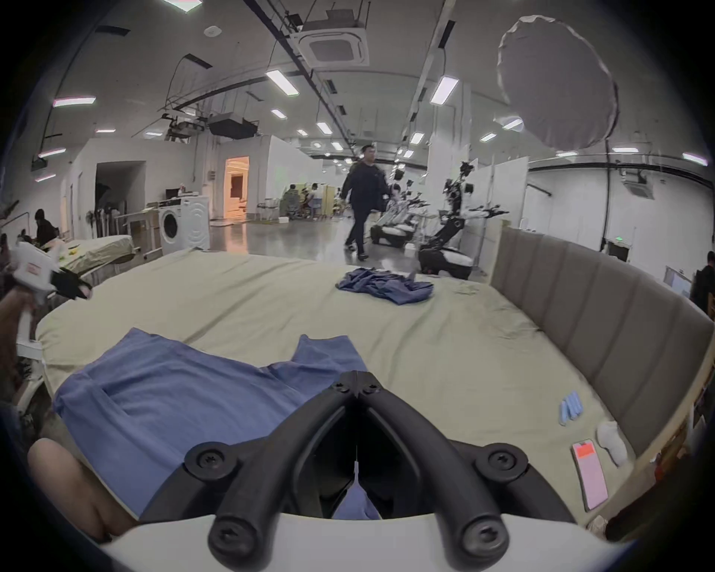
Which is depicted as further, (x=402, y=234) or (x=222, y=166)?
(x=222, y=166)

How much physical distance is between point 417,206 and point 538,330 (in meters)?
3.964

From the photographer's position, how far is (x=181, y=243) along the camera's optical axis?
2.183 meters

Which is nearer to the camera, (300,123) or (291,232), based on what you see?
(291,232)

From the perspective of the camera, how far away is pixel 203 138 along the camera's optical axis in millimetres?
4977

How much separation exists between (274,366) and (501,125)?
372.74 inches

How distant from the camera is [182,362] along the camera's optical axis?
0.329 metres

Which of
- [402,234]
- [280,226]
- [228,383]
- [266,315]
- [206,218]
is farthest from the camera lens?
[280,226]

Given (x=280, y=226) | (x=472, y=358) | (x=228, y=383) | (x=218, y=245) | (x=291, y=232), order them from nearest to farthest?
(x=228, y=383)
(x=472, y=358)
(x=218, y=245)
(x=291, y=232)
(x=280, y=226)

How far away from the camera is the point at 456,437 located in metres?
0.271

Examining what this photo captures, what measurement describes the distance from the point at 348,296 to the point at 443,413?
1.659 feet

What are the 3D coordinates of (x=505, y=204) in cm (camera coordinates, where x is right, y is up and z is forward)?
(204.1, 113.2, 232.5)

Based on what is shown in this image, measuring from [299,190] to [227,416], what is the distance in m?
7.610

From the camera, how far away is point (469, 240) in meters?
3.634

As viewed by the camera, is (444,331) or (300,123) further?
(300,123)

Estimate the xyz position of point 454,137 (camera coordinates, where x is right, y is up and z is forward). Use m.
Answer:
(2.806, 4.324, 4.741)

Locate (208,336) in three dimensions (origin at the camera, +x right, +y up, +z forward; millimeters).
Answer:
(-370, -125, 431)

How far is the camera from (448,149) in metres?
4.942

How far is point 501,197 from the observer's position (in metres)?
2.417

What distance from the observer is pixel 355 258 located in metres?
3.154

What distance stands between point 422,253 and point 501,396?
2364 mm

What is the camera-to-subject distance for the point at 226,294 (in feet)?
2.132

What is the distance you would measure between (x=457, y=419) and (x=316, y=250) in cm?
329.7
